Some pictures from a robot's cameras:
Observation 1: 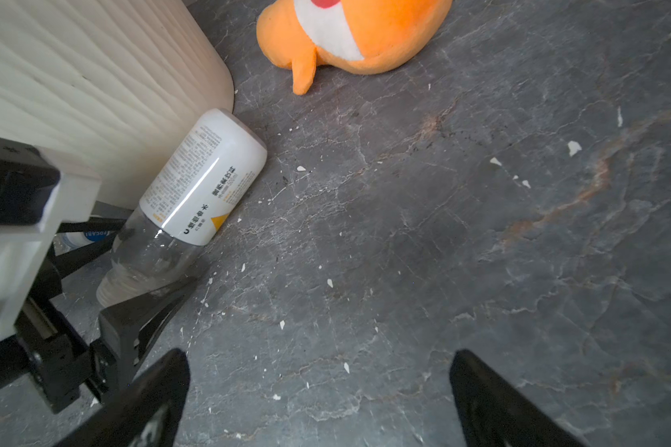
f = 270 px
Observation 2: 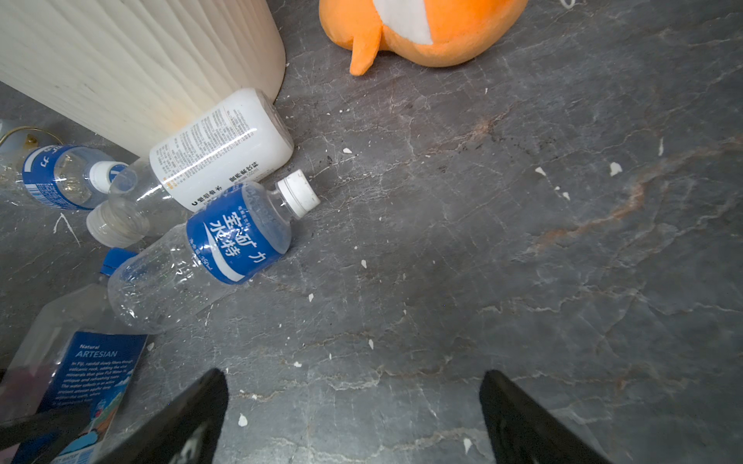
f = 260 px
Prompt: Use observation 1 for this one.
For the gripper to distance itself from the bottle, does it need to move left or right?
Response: Right

